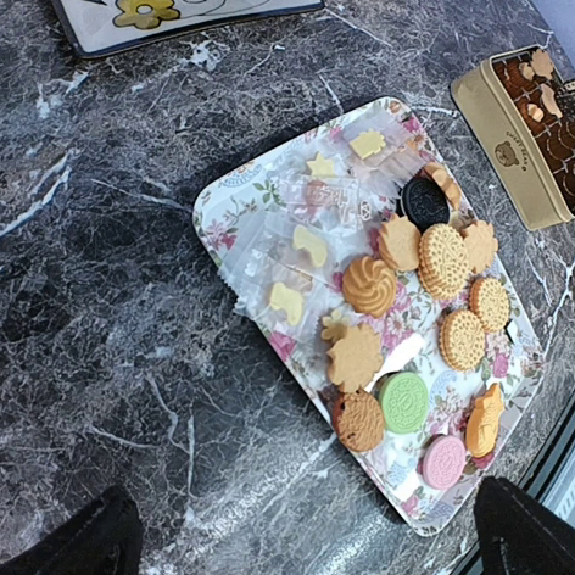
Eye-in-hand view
Q: What's the range from the camera to the golden cookie near (398, 235)?
A: 0.283 meters
B: 0.131 meters
A: A
Q: How much reach is still needed along the approach axis to get level with the floral tray near (512, 363)?
A: 0.732 meters
B: 0.230 meters
C: 0.411 meters
A: B
Q: Measure the sideways offset of the golden cookie near (398, 235) from the jaws.
A: left: 0.064 meters
B: right: 0.064 meters
A: B
Q: In the picture from the camera on the wrist, what's the up/down difference between the golden cookie near (398, 235) and the gripper's direction line (m)?
A: Up: 0.006 meters
Q: State whether the floral tray near (512, 363) appears left or right of the gripper.
A: right
B: left
A: A
